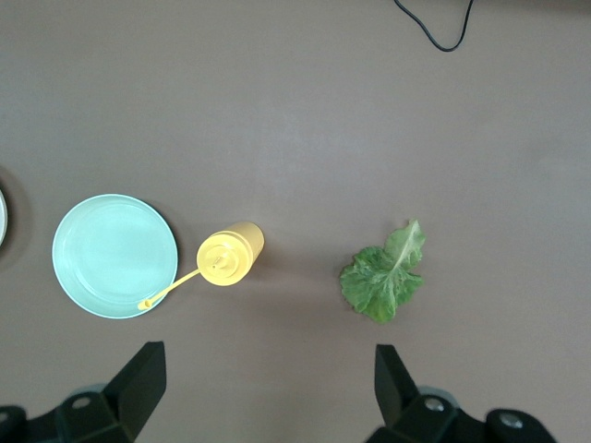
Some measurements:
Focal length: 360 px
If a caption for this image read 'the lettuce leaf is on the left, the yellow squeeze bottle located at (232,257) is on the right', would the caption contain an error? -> yes
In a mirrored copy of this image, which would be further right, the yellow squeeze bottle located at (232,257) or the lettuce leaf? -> the yellow squeeze bottle
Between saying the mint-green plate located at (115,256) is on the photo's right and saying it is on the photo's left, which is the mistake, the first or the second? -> the first
